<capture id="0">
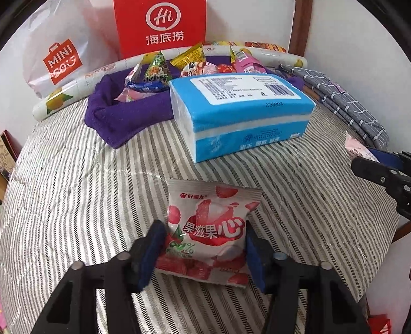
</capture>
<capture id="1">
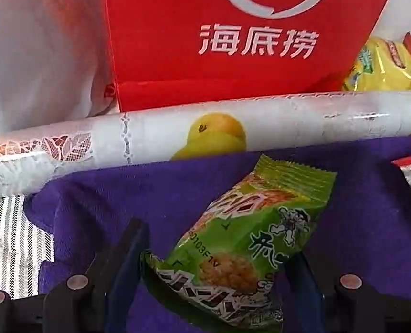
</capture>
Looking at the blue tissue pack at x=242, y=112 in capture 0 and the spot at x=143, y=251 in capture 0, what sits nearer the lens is the spot at x=143, y=251 in capture 0.
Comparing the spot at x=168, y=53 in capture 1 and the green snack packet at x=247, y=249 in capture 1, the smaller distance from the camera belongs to the green snack packet at x=247, y=249 in capture 1.
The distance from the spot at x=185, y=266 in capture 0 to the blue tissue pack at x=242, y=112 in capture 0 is 126 mm.
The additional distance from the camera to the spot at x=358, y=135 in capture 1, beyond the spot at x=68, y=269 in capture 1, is 79 mm.
